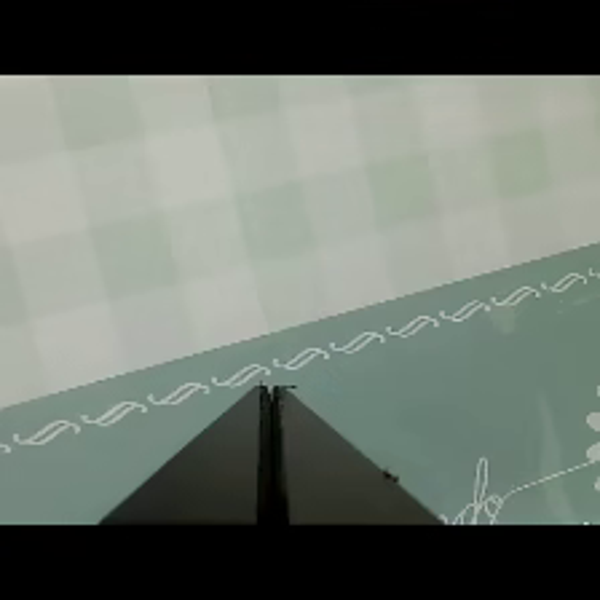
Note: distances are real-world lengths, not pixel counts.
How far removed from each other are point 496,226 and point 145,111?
0.703ft

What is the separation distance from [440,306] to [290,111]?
14.2 cm

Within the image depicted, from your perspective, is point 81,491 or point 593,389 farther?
point 593,389

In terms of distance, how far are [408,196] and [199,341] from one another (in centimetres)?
14.7

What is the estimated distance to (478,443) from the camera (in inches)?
15.16

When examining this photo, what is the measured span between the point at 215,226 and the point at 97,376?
0.100 metres

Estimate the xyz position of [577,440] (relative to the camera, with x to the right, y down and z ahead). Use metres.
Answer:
(0.186, 0.082, 0.402)

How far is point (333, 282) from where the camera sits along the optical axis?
36.2cm

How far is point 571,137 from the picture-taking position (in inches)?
15.77

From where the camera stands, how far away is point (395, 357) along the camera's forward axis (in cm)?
37.2

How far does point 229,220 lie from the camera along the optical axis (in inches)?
13.69

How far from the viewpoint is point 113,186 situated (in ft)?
1.091

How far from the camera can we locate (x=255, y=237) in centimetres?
35.1

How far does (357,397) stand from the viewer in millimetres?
366

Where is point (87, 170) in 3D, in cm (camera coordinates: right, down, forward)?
(-9.8, -7.2, 32.9)

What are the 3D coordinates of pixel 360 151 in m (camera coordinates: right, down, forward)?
(0.046, -0.091, 0.366)

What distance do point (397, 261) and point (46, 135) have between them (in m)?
0.201

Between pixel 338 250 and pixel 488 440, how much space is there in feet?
0.483

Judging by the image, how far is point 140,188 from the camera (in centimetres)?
33.6

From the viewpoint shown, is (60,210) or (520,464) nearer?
(60,210)
